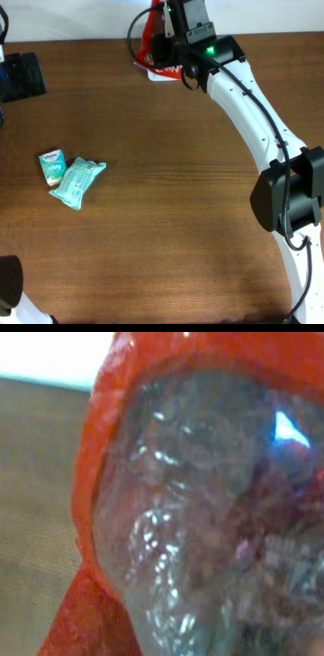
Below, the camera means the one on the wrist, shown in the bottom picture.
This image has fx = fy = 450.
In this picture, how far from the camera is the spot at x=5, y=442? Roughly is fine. 39 cm.
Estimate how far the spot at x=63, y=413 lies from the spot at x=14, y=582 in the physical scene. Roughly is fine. 14 cm.
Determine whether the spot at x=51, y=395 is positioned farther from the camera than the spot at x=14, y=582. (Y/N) Y.
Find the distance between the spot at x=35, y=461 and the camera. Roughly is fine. 37 cm.
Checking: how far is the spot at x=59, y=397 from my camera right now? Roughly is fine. 39 cm.
